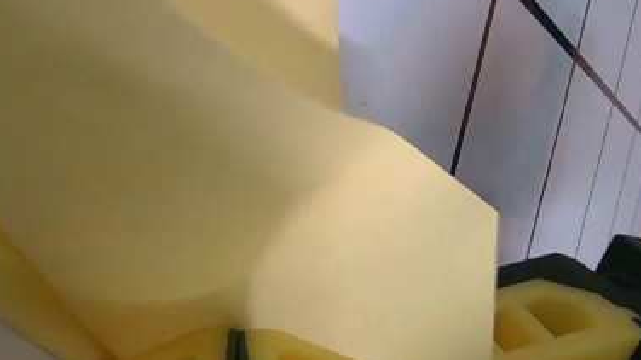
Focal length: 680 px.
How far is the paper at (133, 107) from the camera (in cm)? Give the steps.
Actual size ≈ 3.2 cm
Edge pixels: (26, 253), (195, 24)
Size in the image = √((195 − 26)² + (253 − 24)²) = 285 px
Depth = focal length × actual size ÷ size in the image = 680 × 3.2 ÷ 285 = 7.6 cm
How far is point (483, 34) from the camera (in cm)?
16.3
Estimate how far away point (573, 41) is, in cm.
23.7
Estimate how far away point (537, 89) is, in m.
0.211
